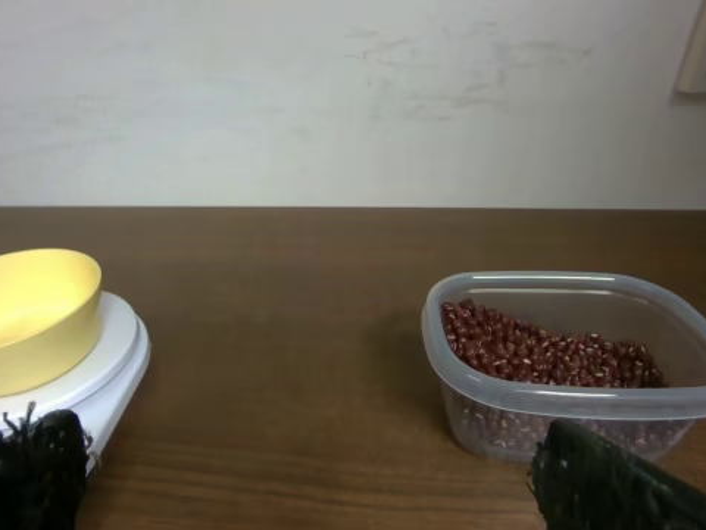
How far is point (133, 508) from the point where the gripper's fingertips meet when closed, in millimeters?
223

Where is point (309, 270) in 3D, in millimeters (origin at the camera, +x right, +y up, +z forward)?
(-45, -5, 488)

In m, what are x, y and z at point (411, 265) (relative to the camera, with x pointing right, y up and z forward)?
(0.059, -0.001, 0.499)

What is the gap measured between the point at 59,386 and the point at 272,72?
1.342 ft

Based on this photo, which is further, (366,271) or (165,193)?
(165,193)

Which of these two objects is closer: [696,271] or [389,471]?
[389,471]

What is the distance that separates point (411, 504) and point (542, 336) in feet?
0.470

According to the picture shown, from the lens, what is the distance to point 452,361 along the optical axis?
260 mm

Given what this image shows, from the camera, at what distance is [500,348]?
297 mm

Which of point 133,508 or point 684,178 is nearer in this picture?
point 133,508

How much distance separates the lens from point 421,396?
0.337m

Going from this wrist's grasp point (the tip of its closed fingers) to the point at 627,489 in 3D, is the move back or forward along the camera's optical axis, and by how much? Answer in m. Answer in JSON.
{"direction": "back", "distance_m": 0.021}

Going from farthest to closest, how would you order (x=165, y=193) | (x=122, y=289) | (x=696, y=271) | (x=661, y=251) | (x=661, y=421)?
1. (x=165, y=193)
2. (x=661, y=251)
3. (x=696, y=271)
4. (x=122, y=289)
5. (x=661, y=421)

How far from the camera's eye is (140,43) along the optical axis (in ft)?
1.744

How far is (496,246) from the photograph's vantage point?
53.6cm

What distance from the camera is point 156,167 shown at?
1.979ft

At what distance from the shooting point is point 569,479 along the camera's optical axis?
88 mm

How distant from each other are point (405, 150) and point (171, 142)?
11.57 inches

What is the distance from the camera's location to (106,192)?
0.621 meters

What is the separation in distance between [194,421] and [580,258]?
41.2 centimetres

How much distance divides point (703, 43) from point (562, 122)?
5.82 inches

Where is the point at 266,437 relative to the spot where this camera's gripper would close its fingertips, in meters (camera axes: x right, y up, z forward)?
(-0.048, -0.076, 0.208)

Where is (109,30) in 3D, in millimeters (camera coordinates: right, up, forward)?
(-280, 270, 525)

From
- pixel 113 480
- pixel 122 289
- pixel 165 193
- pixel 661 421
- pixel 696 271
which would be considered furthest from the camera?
pixel 165 193

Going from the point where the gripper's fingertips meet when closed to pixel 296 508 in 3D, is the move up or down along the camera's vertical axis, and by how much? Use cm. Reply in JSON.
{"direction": "down", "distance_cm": 10.0}

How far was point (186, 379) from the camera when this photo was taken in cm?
34.7

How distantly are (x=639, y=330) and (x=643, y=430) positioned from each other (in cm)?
9.2
